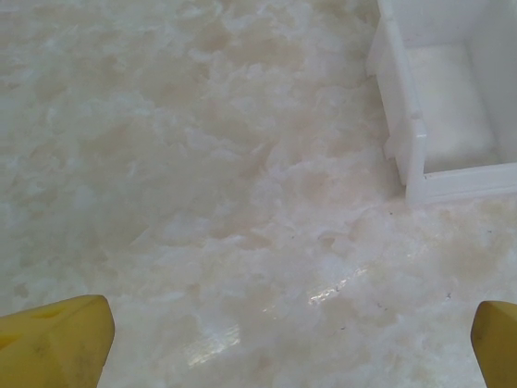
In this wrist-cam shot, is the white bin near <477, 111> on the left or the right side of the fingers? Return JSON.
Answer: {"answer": "right"}
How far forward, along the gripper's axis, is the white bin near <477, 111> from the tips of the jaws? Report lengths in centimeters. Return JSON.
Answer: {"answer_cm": 28.2}
